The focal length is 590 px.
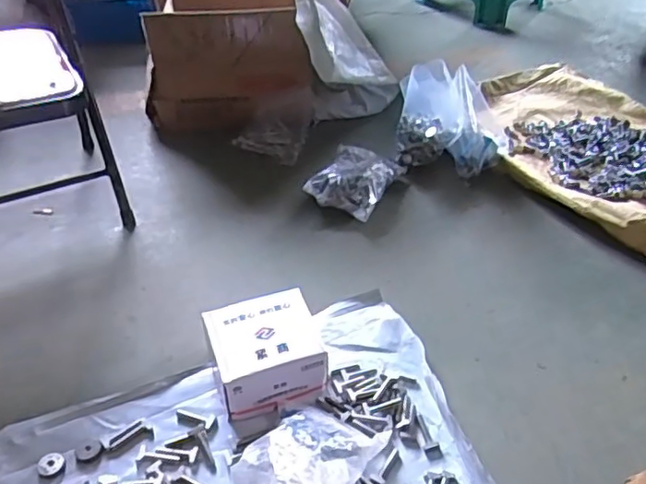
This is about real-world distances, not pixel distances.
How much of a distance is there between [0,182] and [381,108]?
85.7 centimetres

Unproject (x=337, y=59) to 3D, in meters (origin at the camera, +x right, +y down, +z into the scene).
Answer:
(0.031, -0.380, 1.233)

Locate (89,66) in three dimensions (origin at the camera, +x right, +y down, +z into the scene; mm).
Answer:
(-639, -480, 1668)

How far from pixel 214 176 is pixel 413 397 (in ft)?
2.202

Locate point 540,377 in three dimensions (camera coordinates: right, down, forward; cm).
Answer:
(33.0, 20.6, 86.9)

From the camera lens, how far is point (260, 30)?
49.38 inches

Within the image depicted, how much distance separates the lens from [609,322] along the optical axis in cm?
94.7

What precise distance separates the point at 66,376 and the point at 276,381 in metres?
0.323

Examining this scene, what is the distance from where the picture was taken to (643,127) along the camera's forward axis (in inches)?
53.50

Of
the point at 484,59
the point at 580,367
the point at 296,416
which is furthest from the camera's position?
the point at 484,59

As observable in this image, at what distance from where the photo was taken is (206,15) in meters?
1.231

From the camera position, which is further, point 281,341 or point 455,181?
point 455,181

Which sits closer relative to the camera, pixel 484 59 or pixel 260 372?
pixel 260 372

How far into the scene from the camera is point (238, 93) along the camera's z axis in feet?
4.398

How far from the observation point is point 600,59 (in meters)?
1.684

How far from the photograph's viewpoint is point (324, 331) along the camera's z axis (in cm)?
93.1

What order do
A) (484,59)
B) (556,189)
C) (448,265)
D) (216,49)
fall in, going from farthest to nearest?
1. (484,59)
2. (216,49)
3. (556,189)
4. (448,265)

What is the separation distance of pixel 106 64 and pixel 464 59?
3.272ft

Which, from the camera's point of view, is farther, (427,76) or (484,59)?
(484,59)

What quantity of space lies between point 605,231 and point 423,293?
402 mm

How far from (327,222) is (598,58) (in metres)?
1.097

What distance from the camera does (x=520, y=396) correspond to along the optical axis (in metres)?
0.840

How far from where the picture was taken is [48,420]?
803 mm
